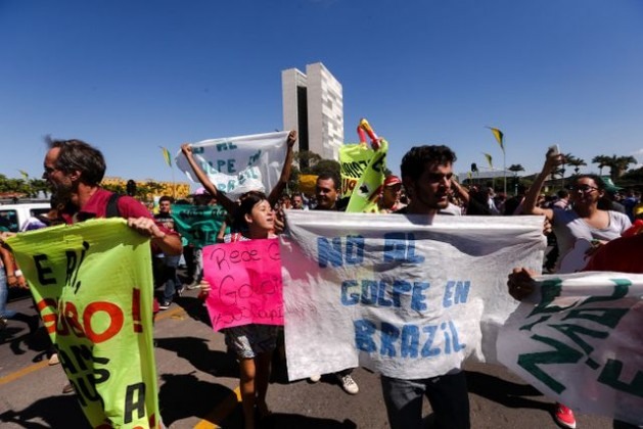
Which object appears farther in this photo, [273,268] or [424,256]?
[273,268]

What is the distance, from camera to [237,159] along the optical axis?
12.6 feet

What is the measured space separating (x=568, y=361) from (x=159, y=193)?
47182mm

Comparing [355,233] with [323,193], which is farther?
[323,193]

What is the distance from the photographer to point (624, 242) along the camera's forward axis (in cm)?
158

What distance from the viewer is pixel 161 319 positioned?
5.23 meters

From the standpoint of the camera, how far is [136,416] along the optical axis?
5.79ft

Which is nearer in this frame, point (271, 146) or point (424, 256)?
point (424, 256)

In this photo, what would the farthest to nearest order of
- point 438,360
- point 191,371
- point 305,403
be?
point 191,371 → point 305,403 → point 438,360

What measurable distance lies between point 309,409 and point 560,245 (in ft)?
8.58

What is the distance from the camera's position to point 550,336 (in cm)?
163

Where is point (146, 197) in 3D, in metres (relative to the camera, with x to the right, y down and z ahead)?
(-19.44, -1.88, 38.25)

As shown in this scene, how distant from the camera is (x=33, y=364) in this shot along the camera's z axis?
389 cm

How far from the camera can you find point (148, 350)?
175cm

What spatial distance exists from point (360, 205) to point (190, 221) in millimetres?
4494

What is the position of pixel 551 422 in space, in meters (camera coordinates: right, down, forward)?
(1.77, 1.60, 2.64)

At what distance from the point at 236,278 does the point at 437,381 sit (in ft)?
4.62

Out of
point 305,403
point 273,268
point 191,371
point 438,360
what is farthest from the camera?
point 191,371

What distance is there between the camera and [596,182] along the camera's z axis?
2889 millimetres

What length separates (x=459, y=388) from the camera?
5.77ft

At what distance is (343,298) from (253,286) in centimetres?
78

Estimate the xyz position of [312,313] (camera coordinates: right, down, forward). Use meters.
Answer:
(-0.05, 0.56, 1.95)

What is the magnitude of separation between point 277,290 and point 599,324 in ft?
5.82
